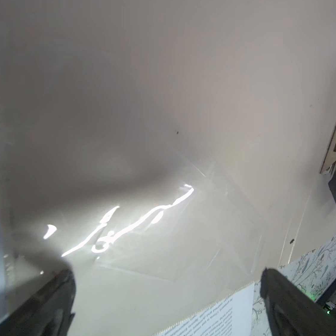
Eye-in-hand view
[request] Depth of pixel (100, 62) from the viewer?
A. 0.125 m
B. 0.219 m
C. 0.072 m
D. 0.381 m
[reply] C
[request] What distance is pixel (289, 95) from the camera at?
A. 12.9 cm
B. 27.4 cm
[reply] A
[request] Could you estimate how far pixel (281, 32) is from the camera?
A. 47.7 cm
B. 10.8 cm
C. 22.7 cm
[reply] B
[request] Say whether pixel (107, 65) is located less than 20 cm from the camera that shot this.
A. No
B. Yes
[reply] B
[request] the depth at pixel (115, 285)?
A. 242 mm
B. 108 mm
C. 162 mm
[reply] B
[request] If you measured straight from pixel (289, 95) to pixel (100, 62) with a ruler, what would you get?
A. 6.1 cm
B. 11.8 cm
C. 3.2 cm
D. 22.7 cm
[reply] B
